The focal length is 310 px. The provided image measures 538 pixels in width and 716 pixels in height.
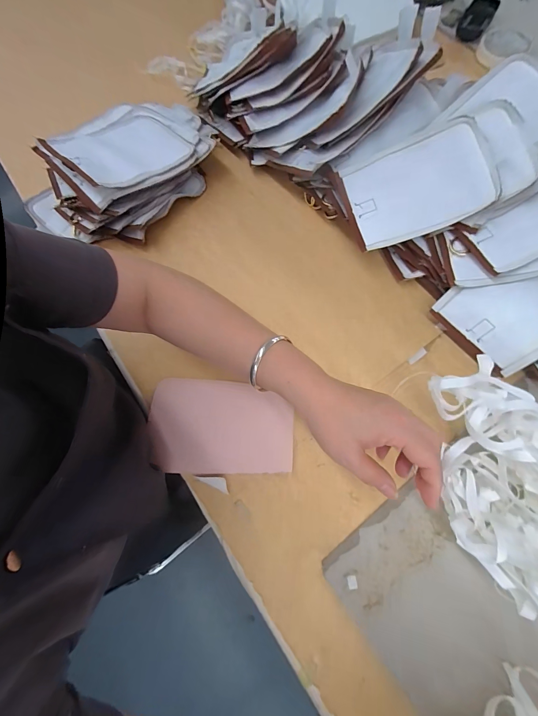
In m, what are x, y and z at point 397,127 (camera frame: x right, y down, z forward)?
(0.180, -0.325, 0.436)

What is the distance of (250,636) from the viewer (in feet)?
3.045

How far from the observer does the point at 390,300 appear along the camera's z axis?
1.471ft

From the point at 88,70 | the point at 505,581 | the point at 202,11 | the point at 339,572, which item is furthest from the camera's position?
the point at 88,70

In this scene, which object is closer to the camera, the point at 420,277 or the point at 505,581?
the point at 505,581

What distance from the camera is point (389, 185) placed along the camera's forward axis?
0.420 m

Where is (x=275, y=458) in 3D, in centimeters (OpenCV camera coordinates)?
(0.8, 11.8, 36.5)

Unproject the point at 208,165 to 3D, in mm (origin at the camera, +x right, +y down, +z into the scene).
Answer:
(-103, -332, 533)

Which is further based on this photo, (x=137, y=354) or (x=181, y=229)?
(x=181, y=229)

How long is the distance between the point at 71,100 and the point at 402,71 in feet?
4.130

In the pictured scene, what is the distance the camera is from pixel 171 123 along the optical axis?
0.503m

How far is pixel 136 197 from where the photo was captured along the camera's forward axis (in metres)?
0.448

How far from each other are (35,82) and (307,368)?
1.585m

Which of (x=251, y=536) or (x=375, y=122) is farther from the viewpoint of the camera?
(x=375, y=122)

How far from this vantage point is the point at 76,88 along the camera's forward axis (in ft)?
3.573

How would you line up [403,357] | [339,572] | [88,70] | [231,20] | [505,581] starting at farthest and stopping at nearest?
[88,70] > [231,20] > [403,357] > [339,572] > [505,581]

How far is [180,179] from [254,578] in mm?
550

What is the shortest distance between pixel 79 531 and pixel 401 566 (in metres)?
0.320

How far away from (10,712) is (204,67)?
2.843ft

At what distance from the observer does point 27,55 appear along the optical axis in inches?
43.10

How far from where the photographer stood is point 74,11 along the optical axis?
1012 mm

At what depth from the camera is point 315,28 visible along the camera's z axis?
49.4 centimetres

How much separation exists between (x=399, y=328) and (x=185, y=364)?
300mm
